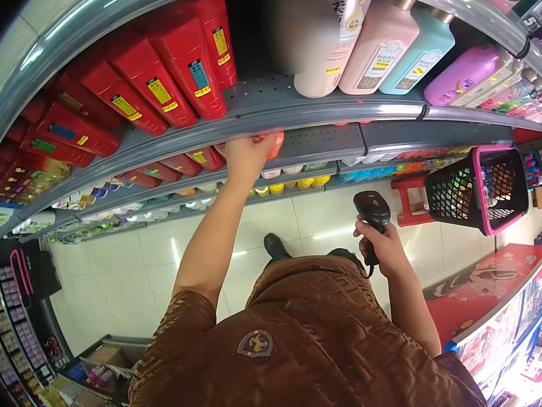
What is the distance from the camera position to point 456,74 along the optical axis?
0.737 ft

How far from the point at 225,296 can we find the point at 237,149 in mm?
1303

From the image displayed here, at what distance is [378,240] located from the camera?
368 millimetres

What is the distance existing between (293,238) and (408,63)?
1.26 meters

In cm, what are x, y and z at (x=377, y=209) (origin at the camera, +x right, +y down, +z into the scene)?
(20.3, 1.0, 38.7)

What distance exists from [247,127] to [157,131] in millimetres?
162

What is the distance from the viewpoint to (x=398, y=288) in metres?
0.34

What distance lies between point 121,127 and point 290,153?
0.50 m

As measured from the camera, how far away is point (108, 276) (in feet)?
4.65

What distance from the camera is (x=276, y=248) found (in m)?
1.38

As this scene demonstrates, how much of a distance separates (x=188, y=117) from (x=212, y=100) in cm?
5.0

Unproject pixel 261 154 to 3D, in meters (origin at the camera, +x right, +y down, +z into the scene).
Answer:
(-0.019, -0.096, 0.420)

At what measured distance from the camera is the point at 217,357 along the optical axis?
19.9 centimetres

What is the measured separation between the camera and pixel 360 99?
333 millimetres

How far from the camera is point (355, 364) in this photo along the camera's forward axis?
0.615 ft

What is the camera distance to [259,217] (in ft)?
4.57

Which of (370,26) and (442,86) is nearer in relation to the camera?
(370,26)

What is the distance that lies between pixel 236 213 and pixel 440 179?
1.02m

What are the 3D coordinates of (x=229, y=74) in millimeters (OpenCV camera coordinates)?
(-72, -211, 309)

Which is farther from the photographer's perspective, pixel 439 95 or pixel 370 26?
pixel 439 95
